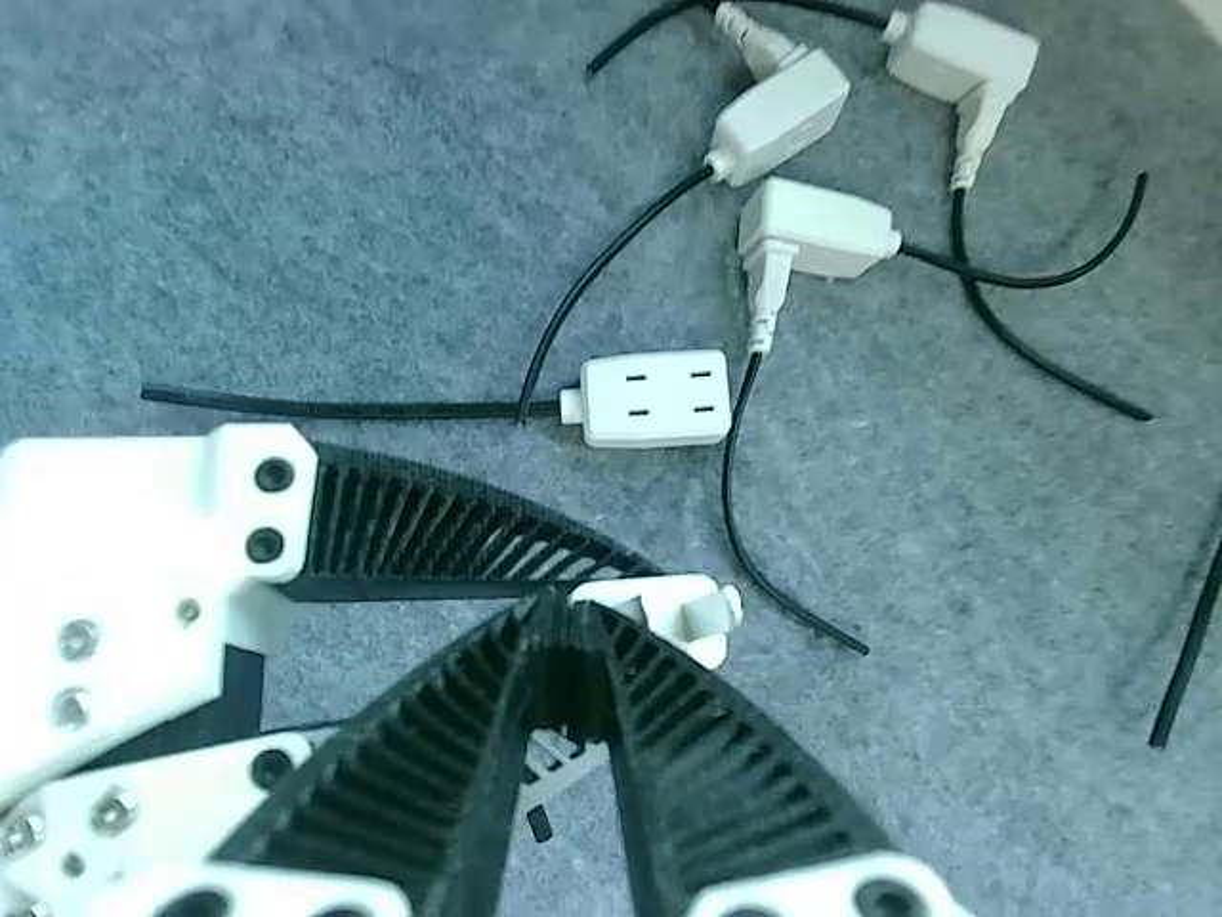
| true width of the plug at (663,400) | 3.1 centimetres |
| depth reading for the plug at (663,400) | 28.1 centimetres |
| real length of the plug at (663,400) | 5.5 centimetres |
